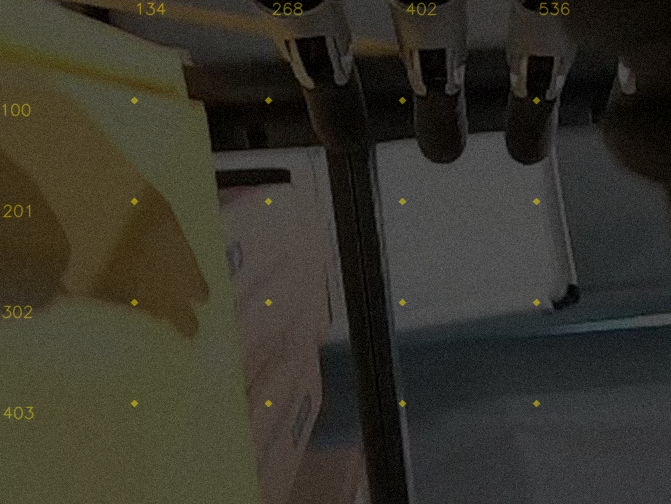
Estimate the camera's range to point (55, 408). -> 0.117 metres
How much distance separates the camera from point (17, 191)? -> 0.115 metres
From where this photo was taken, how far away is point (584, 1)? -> 0.058 metres
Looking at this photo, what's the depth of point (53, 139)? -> 0.126 metres
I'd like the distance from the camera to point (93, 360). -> 0.129 metres
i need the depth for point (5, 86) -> 0.115 metres
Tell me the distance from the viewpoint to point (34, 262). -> 0.117 metres
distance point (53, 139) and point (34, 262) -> 0.024 metres
